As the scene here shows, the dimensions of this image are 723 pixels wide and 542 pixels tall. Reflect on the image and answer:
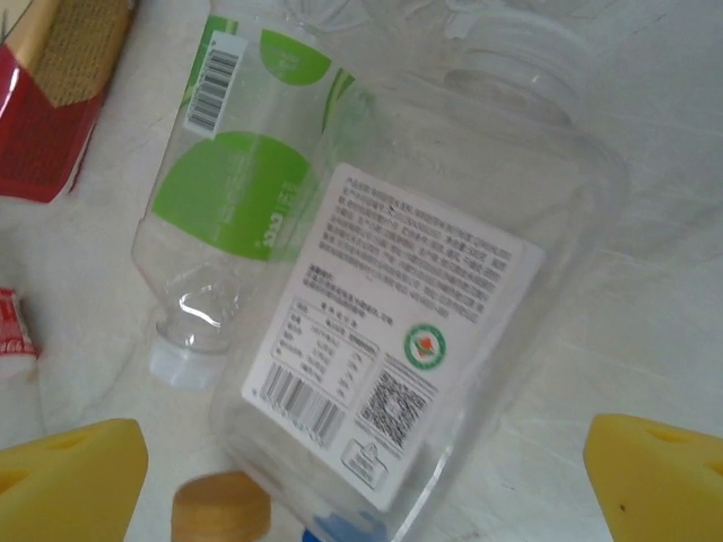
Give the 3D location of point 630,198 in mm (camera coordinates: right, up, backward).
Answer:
(91, 25, -145)

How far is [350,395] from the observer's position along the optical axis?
5.23 inches

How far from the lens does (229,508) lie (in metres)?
0.18

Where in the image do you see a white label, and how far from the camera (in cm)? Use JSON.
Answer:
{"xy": [418, 305], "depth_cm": 12.4}

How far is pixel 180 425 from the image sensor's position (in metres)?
0.23

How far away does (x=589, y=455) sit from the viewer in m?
0.09

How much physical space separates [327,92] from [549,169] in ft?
0.25

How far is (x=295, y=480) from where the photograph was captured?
141 mm

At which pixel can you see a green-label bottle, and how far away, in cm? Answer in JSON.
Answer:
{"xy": [243, 192], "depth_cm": 14.8}

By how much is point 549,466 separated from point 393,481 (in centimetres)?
6.6

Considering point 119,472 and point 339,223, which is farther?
point 339,223

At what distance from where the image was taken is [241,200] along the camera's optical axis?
148mm

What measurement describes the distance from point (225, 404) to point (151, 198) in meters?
0.08

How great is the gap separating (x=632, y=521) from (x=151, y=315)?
0.23 m

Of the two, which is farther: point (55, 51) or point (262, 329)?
point (55, 51)

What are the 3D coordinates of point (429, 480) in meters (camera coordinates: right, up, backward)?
(0.020, -0.058, -0.122)

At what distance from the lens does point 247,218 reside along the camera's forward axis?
15.1 cm

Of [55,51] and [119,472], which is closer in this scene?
[119,472]

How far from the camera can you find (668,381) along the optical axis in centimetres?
14.0
